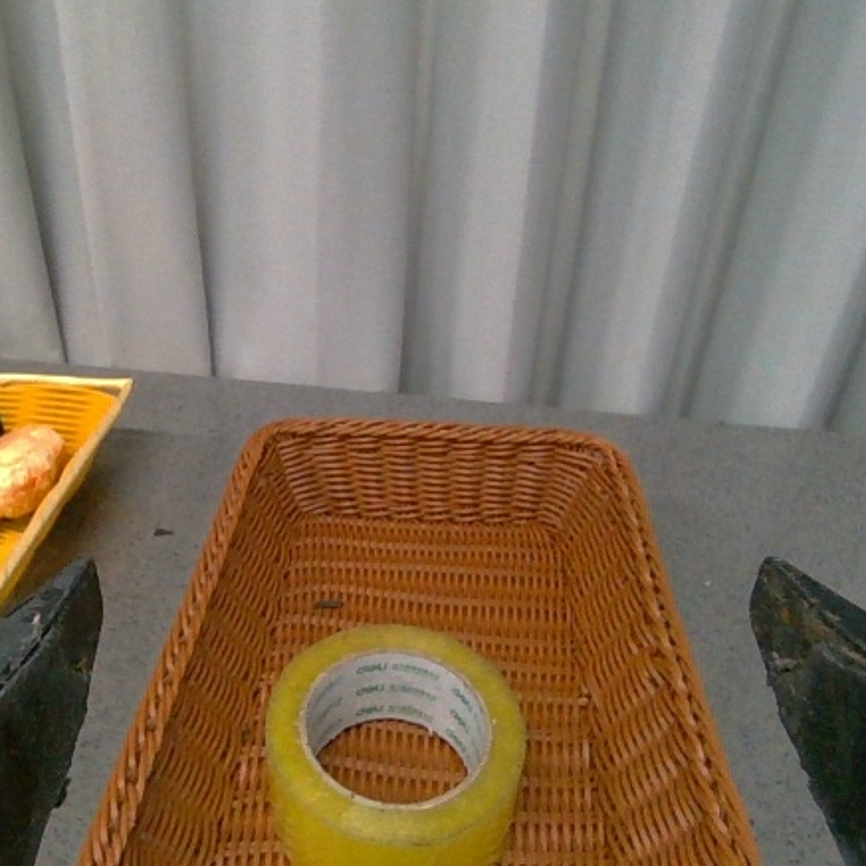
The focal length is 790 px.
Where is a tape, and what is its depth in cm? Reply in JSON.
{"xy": [373, 672], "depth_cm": 37.2}
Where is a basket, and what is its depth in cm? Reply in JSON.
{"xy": [500, 538], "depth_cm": 50.6}
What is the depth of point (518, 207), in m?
0.607
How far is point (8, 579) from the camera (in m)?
0.420
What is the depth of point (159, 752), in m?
0.319
